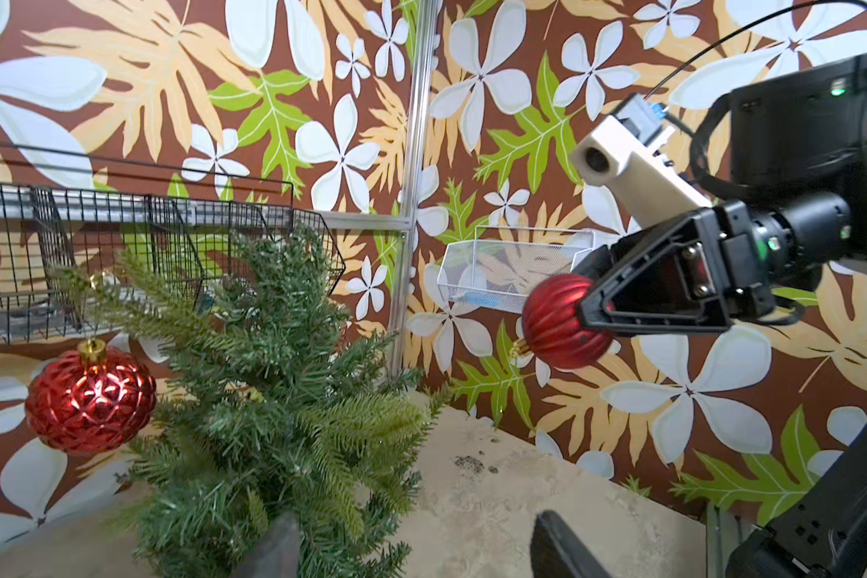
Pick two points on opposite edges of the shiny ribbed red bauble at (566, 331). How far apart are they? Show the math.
Actual span ~ 5.6 cm
Edge pixels: (546, 279), (580, 368)
Span in pixels = sqrt((580 - 546)**2 + (368 - 279)**2) = 95 px
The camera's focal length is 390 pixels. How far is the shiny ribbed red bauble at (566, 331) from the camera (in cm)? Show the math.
Distance = focal length * actual span / span in pixels = 390 * 5.6 / 95 = 23.0 cm
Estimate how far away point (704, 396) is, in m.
0.676
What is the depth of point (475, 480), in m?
0.685
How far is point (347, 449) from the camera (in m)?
0.267
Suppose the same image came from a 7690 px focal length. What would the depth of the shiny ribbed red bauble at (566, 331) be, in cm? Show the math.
Distance = focal length * actual span / span in pixels = 7690 * 5.6 / 95 = 453.3 cm
